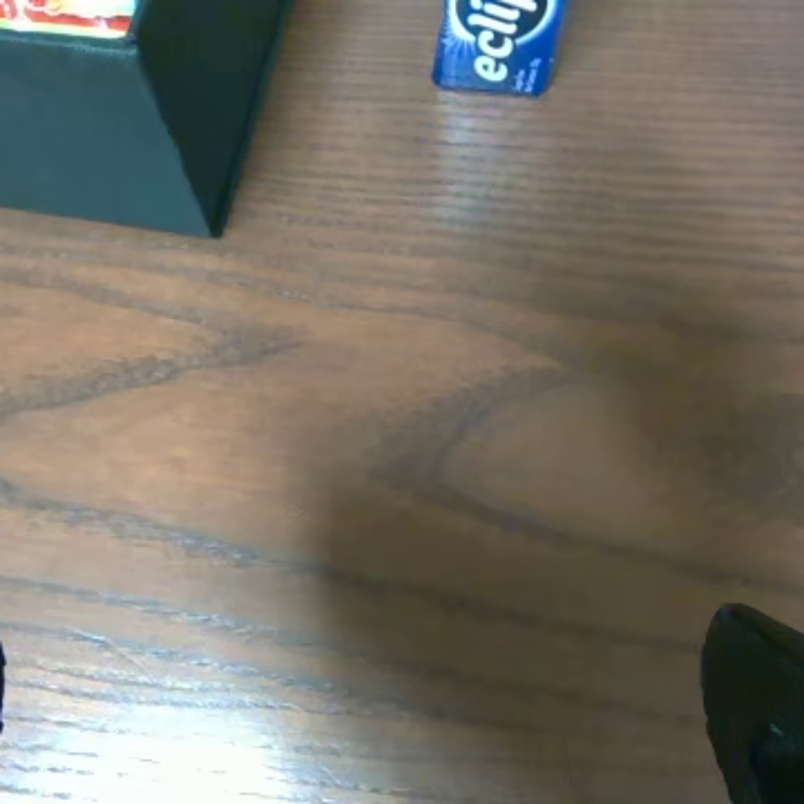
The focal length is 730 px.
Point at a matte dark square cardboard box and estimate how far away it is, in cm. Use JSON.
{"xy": [52, 123], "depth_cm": 19.0}
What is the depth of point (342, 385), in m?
0.210
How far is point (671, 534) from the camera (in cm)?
19.0
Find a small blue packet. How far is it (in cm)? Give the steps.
Pixel: (499, 36)
Edge pixels: (441, 39), (557, 48)
Size in pixels = √((557 − 441)² + (48 − 39)²) = 116 px
Physical size ≈ 3.6 cm
Depth = focal length × physical size ÷ size in pixels = 730 × 3.6 ÷ 116 = 22.7 cm
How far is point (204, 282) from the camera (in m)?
0.224
